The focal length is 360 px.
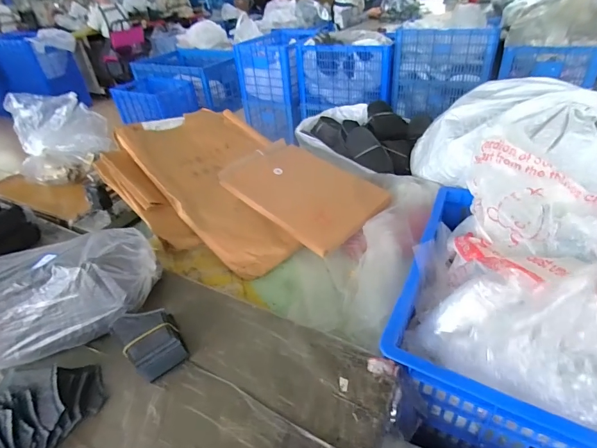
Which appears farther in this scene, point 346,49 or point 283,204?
point 346,49

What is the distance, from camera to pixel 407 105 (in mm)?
2227

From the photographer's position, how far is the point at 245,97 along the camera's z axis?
261.6 cm

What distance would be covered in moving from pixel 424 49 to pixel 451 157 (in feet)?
5.001

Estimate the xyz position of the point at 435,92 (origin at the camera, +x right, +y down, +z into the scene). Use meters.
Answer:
(0.815, -0.782, 2.112)

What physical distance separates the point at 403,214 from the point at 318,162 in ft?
0.911

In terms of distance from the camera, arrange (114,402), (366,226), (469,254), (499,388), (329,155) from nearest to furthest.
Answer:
1. (499,388)
2. (114,402)
3. (469,254)
4. (366,226)
5. (329,155)

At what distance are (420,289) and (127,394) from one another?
0.497m

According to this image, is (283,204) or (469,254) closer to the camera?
(469,254)

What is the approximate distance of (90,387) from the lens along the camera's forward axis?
1.707ft

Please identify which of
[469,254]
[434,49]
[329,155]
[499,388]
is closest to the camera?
[499,388]

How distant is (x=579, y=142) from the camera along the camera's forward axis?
0.680 meters

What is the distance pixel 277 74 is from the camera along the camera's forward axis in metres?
2.425

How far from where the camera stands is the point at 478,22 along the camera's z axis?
184.7 cm

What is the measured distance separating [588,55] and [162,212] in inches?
80.62

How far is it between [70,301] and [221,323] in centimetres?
22.7

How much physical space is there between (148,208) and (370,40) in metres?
1.851

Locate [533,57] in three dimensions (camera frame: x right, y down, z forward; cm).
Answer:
(119.4, -84.4, 178.2)

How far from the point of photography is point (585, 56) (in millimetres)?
1672

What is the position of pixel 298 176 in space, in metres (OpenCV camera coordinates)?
(0.000, -0.117, 0.890)

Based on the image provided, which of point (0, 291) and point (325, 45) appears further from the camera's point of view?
point (325, 45)

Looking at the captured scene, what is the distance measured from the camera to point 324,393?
486 millimetres

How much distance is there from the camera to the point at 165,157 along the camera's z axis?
0.860 meters
